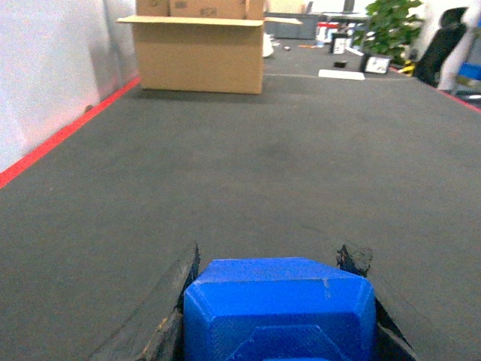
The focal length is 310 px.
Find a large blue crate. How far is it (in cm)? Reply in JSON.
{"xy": [251, 310], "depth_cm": 6.3}
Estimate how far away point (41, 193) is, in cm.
55.9
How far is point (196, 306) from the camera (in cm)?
6.6
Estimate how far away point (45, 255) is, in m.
0.430
